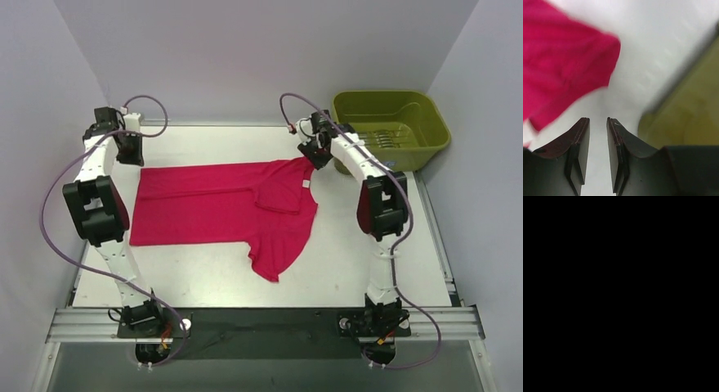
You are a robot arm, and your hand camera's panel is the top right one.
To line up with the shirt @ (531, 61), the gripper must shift left.
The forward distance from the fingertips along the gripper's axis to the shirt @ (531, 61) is 4.1 cm.
